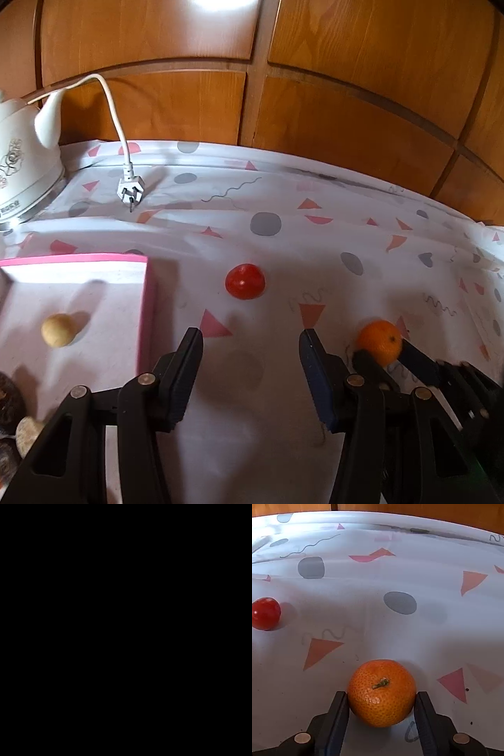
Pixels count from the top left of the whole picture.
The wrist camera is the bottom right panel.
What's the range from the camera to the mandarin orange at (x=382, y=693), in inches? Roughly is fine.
approximately 4 inches
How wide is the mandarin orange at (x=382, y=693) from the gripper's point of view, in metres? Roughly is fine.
approximately 0.04 metres
